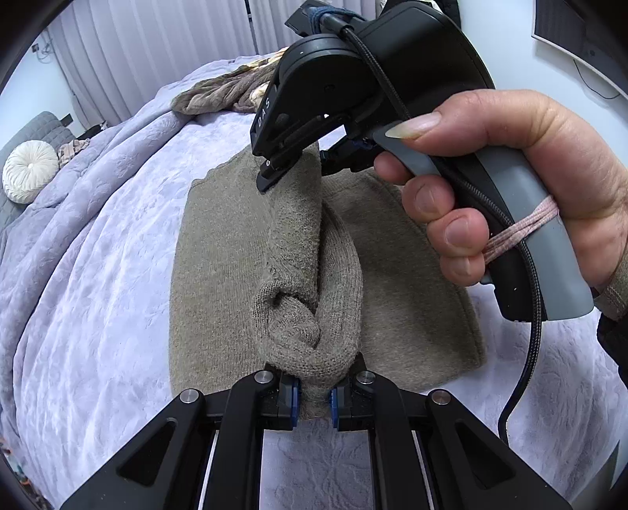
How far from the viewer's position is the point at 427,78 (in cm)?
6.1

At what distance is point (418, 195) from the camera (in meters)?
0.08

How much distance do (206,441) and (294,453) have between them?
0.352 feet

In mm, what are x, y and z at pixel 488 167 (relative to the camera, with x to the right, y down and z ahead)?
(61, -35, 64)

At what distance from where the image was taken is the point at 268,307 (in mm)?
114

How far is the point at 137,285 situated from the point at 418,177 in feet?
1.01

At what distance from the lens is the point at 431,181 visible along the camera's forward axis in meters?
0.08

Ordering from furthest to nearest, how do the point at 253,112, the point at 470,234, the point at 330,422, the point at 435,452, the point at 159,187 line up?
the point at 253,112 → the point at 159,187 → the point at 330,422 → the point at 470,234 → the point at 435,452

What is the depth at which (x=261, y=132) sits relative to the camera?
4.34 inches

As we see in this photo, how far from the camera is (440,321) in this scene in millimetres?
164

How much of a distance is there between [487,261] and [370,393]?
0.06 metres

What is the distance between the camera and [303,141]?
0.410ft

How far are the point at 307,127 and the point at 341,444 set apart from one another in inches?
7.87

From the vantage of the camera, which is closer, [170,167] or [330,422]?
[330,422]

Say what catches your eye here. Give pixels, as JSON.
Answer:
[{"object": "small olive-brown knit sweater", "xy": [219, 282]}, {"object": "lilac bed cover", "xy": [97, 274]}]

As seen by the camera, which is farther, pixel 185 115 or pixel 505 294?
pixel 185 115

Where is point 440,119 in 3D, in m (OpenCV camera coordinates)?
(0.041, -0.049, 0.062)

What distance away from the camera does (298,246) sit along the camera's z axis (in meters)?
0.13
